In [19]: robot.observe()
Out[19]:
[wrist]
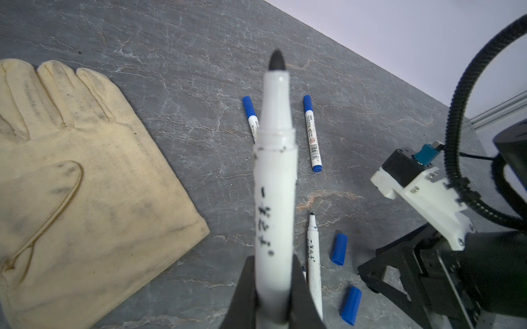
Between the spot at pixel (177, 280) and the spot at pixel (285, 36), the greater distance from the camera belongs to the spot at pixel (285, 36).
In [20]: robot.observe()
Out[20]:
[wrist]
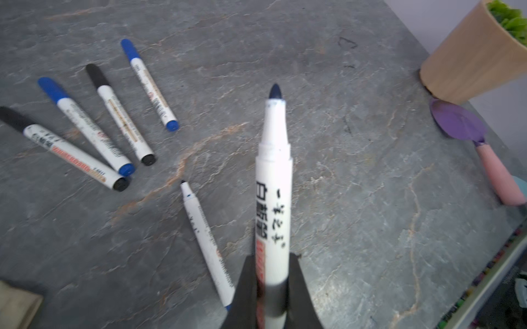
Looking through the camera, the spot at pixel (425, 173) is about 29.5 centimeters away.
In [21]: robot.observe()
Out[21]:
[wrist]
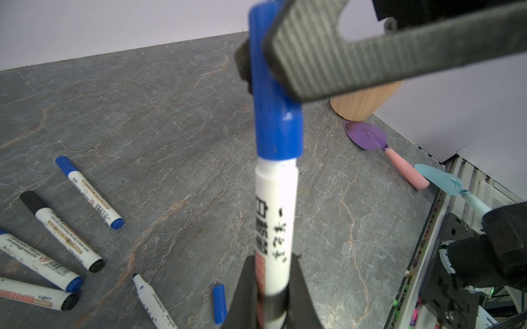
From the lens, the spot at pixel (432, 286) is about 27.7 centimeters away.
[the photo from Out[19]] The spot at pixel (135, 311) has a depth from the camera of 15.2 centimeters.
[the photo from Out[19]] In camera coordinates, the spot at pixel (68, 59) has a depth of 21.7 centimeters.
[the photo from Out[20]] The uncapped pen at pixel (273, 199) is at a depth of 6.6 centimeters.
